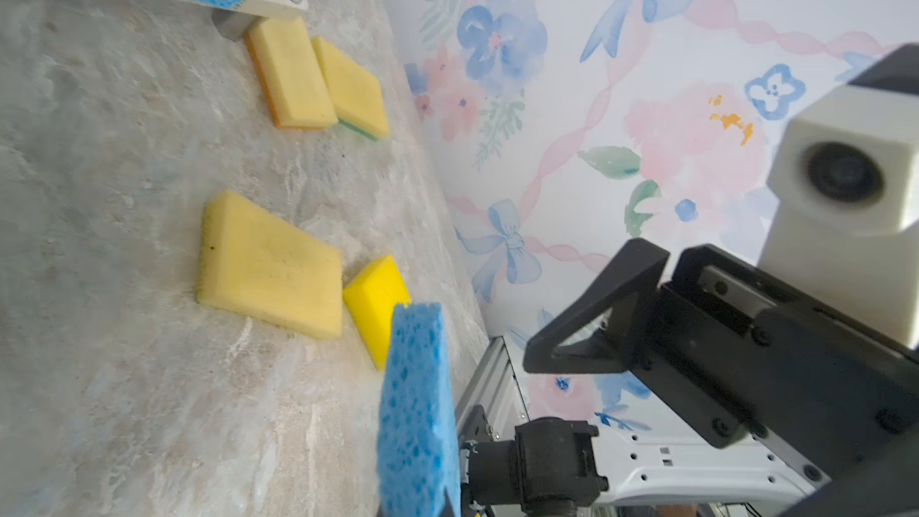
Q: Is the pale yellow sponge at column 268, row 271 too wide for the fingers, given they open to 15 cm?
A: no
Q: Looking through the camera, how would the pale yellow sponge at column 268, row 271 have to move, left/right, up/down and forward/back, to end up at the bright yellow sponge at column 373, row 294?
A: right by 6.1 cm, down by 2.1 cm and forward by 9.9 cm
